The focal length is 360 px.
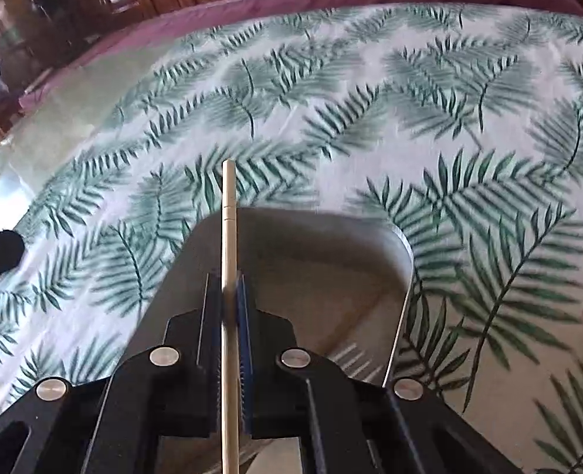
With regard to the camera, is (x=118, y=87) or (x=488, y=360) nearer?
(x=488, y=360)

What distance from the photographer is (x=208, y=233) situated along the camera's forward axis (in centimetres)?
20.4

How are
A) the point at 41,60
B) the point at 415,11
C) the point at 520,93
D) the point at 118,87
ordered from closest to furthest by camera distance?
1. the point at 520,93
2. the point at 415,11
3. the point at 118,87
4. the point at 41,60

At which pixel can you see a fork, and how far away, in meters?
(354, 359), 0.186 meters

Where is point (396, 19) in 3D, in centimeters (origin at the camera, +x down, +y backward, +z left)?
(-28.4, -41.2, -15.5)

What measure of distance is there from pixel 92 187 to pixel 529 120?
0.45 meters

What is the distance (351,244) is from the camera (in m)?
0.19

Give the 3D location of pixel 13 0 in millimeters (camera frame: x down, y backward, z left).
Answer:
(-1127, -1067, 1300)

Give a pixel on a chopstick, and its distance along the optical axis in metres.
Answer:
(229, 224), 0.133 metres

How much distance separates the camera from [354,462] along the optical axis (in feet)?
0.18

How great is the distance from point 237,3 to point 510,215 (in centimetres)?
113.5

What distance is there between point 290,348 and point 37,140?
2.097ft

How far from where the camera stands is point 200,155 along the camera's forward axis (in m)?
0.34

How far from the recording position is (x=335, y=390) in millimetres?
75

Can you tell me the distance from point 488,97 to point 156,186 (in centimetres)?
32.6

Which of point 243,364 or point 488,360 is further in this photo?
point 488,360

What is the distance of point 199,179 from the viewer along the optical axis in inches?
12.32

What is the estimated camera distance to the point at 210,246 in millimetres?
207

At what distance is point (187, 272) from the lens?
0.20 meters
